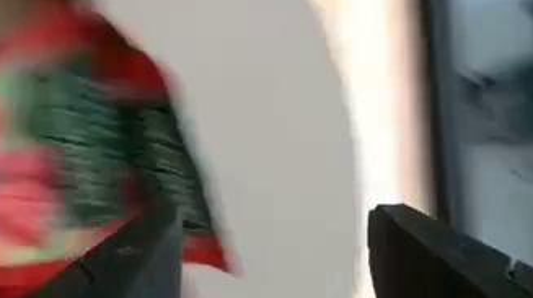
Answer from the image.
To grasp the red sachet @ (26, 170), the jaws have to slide left.
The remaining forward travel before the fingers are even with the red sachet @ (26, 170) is 33 millimetres.
